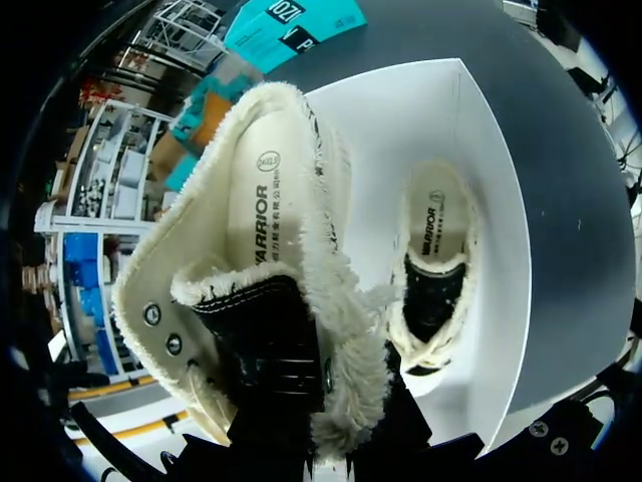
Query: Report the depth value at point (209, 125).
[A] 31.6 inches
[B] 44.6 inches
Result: [B]
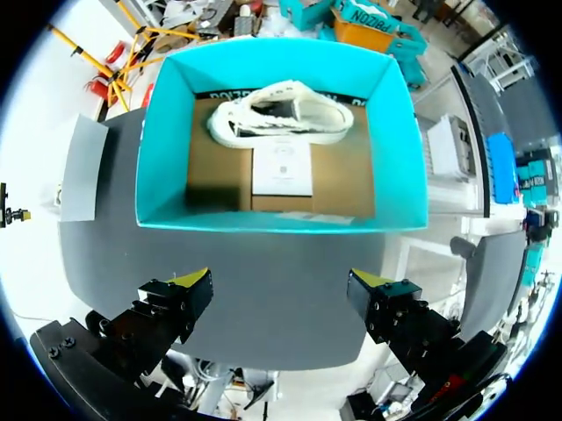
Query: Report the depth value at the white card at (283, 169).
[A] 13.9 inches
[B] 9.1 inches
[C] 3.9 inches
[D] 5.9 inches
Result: [A]
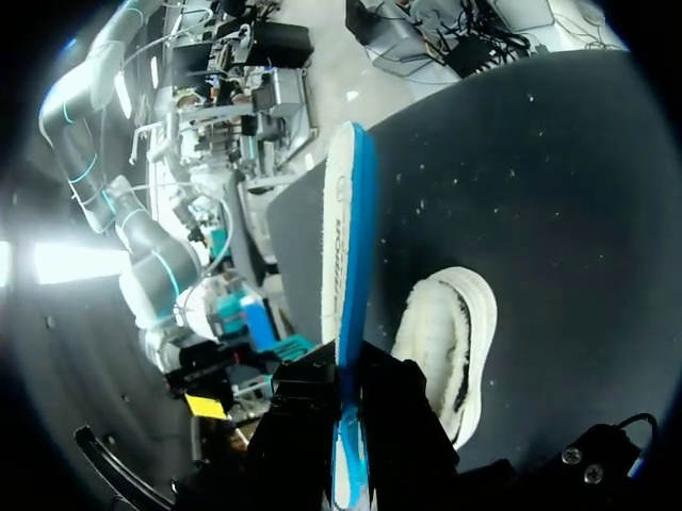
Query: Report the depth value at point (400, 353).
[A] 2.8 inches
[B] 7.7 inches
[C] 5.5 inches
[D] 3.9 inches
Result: [B]
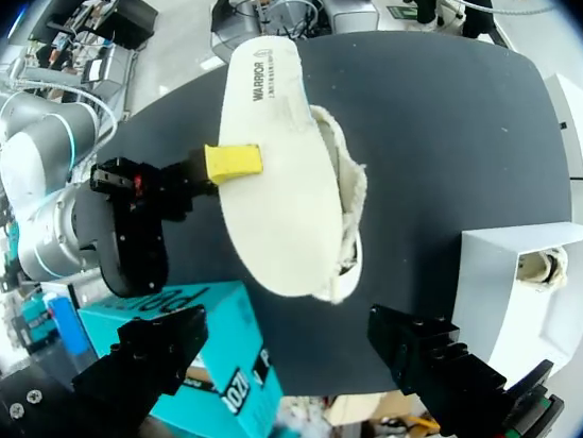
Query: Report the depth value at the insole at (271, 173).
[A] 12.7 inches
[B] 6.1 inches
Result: [B]
